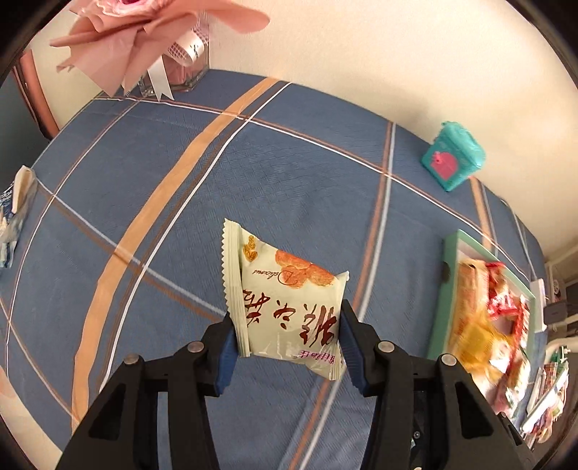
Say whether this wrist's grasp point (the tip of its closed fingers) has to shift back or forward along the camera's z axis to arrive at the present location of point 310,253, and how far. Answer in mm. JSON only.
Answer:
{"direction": "forward", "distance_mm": 76}

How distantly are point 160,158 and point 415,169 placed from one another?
35.3 centimetres

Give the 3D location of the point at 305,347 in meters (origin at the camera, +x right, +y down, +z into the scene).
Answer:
(0.009, 0.047, 0.098)

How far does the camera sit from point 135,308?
0.163 metres

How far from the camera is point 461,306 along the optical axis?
184 mm

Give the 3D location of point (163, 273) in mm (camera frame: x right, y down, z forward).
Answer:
(-113, 23, 179)

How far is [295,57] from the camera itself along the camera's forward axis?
0.279m

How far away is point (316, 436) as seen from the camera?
0.471 ft

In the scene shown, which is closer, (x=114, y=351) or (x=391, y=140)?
(x=114, y=351)

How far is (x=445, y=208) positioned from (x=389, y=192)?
10.4cm

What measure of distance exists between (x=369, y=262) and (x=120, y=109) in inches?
18.66

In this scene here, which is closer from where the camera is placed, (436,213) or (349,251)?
(349,251)

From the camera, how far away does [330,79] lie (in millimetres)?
299

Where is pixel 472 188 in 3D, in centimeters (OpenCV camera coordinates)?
(34.9, -11.3, 30.1)

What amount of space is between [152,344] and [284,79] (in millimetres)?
444

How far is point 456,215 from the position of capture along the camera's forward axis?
0.853ft

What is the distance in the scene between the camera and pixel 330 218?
22.3 cm

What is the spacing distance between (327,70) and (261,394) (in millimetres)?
453

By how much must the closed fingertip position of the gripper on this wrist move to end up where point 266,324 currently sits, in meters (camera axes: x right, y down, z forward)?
(-0.009, 0.000, -0.034)

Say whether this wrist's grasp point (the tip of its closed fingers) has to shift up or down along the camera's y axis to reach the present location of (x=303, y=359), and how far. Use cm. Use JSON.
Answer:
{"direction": "down", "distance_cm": 2.0}

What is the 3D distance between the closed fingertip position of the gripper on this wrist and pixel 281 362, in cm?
7.1

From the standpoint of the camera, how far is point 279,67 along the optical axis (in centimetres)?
30.4

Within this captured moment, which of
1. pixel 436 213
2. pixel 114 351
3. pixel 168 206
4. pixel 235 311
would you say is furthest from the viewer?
pixel 436 213

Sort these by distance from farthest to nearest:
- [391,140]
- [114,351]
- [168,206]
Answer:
[391,140] → [168,206] → [114,351]

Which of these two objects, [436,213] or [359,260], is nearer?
[359,260]

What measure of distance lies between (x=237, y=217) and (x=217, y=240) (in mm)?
30

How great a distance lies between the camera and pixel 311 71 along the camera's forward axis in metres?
0.296
